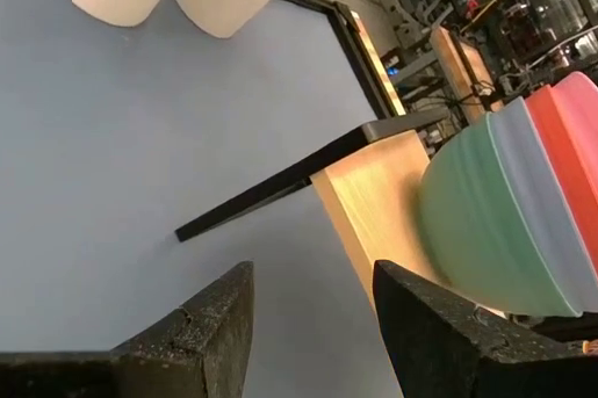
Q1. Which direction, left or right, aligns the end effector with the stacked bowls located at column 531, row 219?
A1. Right

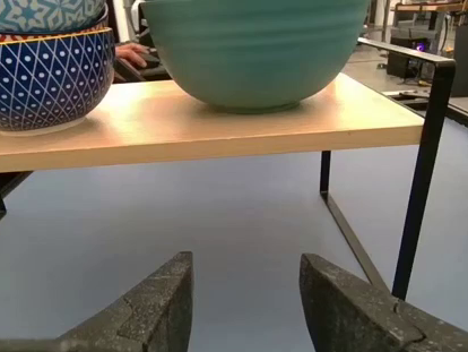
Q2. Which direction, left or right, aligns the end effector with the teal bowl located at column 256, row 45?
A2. Right

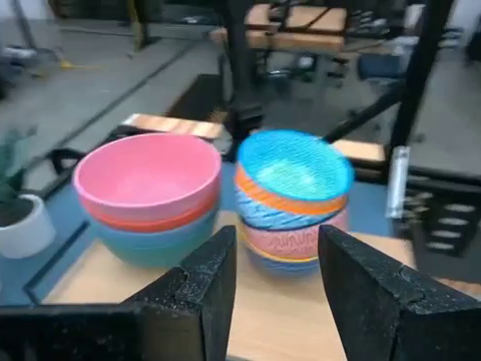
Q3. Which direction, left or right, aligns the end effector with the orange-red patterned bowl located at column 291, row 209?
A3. Right

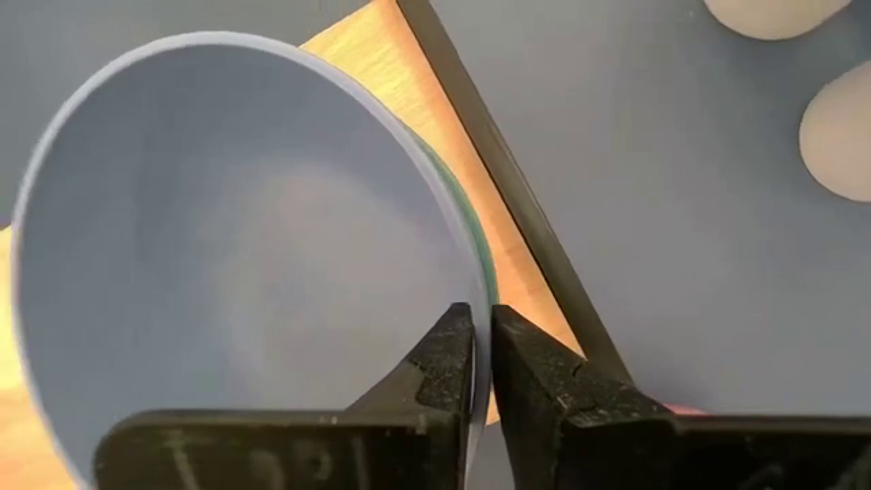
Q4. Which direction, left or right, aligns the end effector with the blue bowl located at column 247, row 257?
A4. Left

